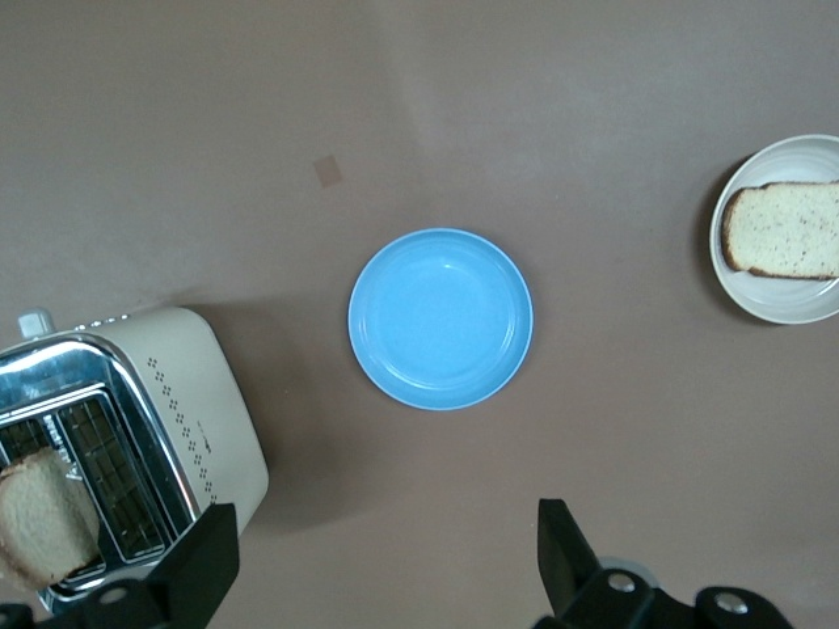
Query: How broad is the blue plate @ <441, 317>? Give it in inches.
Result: 7.9 inches wide.
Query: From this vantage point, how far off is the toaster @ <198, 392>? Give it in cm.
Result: Depth: 47.4 centimetres.
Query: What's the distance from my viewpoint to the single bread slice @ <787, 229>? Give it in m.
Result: Estimated at 0.543 metres.
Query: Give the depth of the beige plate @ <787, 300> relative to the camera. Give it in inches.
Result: About 22.1 inches from the camera.
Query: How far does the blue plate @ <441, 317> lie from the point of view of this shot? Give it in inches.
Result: The camera is 22.1 inches from the blue plate @ <441, 317>.
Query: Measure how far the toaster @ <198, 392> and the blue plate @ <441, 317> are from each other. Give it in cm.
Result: Estimated: 25.6 centimetres.
